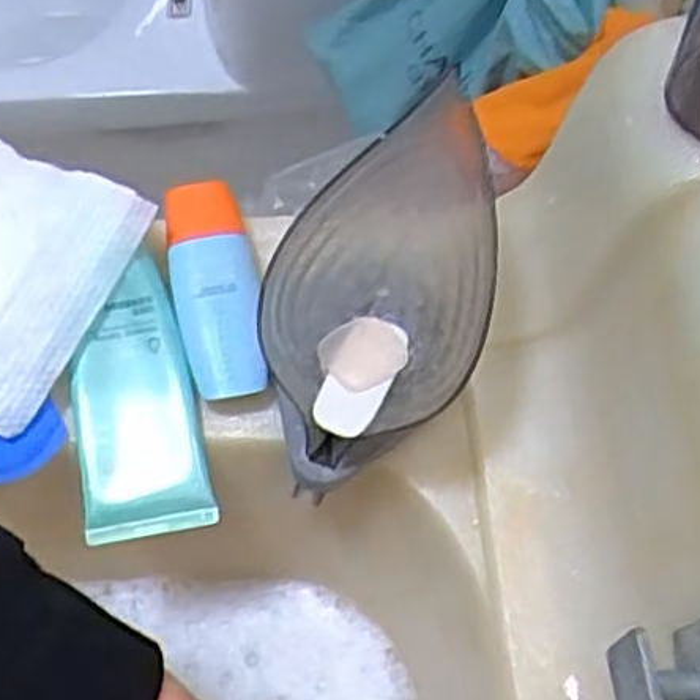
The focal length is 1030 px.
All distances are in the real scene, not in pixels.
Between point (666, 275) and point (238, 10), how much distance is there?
2.432ft

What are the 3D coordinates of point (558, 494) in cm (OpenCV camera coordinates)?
(9.0, 6.2, 45.3)

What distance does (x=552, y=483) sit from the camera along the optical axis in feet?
1.50

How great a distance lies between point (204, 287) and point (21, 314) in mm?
86

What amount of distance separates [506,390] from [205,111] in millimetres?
715

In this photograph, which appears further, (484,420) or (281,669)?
(281,669)

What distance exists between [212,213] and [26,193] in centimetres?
8.8

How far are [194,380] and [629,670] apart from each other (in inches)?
8.89

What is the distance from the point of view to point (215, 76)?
108.7 cm

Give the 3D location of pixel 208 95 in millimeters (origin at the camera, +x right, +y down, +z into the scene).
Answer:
(-150, -272, 1084)

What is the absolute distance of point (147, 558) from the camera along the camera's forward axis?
0.57 meters

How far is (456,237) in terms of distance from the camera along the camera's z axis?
1.449 feet

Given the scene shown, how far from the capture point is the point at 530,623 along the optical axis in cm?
44.5

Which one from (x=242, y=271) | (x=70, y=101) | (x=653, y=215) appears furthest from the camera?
(x=70, y=101)

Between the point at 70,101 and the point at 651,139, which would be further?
the point at 70,101

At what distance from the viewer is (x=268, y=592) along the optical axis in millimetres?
577

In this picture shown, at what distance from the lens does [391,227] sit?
0.45 metres

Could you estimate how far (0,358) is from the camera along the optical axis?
45.8 centimetres

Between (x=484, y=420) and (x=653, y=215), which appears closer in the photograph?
(x=653, y=215)

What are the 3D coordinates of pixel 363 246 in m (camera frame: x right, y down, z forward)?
(0.006, -0.045, 0.452)

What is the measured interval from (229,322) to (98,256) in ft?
0.22

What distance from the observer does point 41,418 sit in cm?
46.8

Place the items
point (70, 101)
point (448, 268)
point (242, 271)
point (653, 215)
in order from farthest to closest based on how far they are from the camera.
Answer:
point (70, 101), point (242, 271), point (448, 268), point (653, 215)
